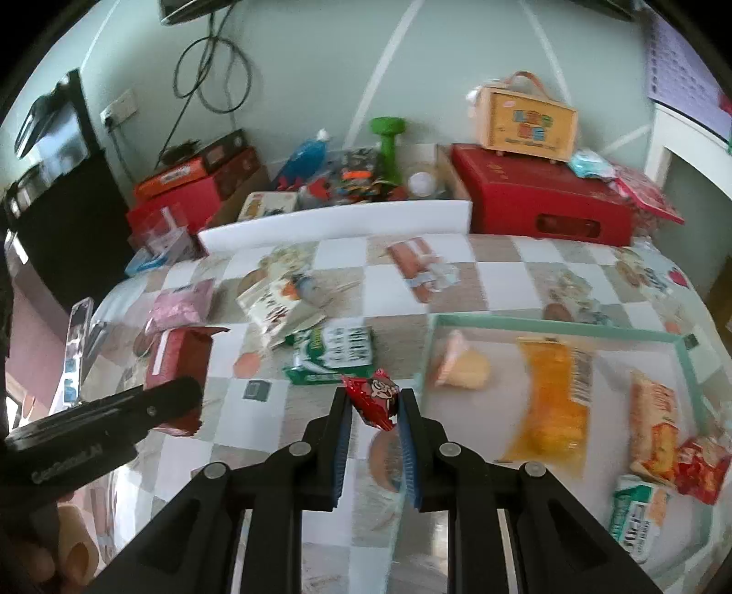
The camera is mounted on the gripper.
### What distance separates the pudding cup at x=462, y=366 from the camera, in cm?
19.2

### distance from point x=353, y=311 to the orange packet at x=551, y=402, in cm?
19.4

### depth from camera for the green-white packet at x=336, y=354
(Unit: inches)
8.6

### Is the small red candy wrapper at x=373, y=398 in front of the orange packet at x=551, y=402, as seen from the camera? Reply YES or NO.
YES

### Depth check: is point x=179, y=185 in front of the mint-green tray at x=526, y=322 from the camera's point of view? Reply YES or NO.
NO

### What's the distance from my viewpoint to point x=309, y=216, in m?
0.354

